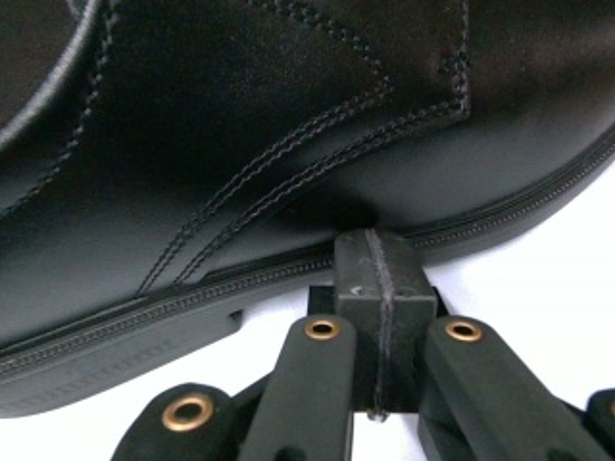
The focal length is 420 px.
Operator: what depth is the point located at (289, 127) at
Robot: roughly 81 mm
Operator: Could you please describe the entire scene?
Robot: A black leather shoe with stitched seams and a dark sole extends across the upper part of the view against a bright white surface. At the bottom, a black gripper with brass-coloured ringed holes reaches towards the shoe, and a dark block with a line down its middle sits at its centre, beside the edge of the sole.
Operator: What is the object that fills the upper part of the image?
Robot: It is a black shoe.
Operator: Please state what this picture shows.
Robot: The picture shows a close view of a black leather shoe with visible stitching on a white surface, with dark gripper parts in front of it.
